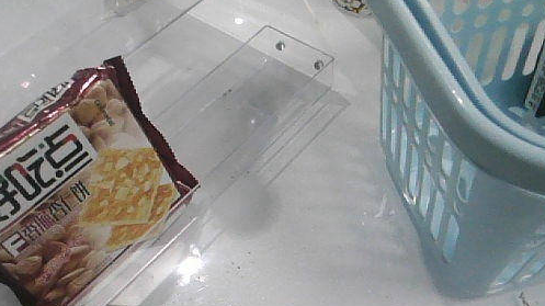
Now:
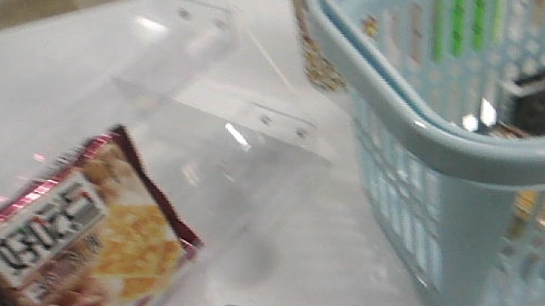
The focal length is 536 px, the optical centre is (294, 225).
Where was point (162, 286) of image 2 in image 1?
[154, 231]
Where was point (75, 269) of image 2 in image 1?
[59, 218]
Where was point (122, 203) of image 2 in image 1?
[113, 146]
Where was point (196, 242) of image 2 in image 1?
[193, 184]
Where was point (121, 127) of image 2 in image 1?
[116, 58]
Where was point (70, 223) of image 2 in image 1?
[55, 170]
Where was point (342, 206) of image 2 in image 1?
[353, 152]
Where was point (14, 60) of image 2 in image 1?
out of view
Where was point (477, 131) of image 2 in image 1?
[510, 76]
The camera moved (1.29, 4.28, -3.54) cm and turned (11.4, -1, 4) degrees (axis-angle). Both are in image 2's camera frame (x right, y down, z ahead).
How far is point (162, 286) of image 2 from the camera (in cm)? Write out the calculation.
In image 1: (154, 231)
Lens distortion: small
Corrected for the turn = (154, 231) rotated by (-11.4, 1, -4) degrees = (165, 349)
Disparity in y = 349 − 286 = 63 px
Pixels from centre = 349 − 225 = 124 px
Depth = (focal length × move down − pixels from centre × move ahead) / disparity = (536 × 4.28 − 124 × (-3.54)) / 63 = (2294.08 − (-438.96)) / 63 = 2733.04 / 63 = 43.4 cm
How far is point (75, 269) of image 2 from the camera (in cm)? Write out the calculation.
In image 1: (59, 218)
Lens distortion: small
Corrected for the turn = (59, 218) rotated by (-11.4, 1, -4) degrees = (69, 342)
Disparity in y = 342 − 269 = 73 px
Pixels from centre = 342 − 225 = 117 px
Depth = (focal length × move down − pixels from centre × move ahead) / disparity = (536 × 4.28 − 117 × (-3.54)) / 73 = (2294.08 − (-414.18)) / 73 = 2708.26 / 73 = 37.1 cm
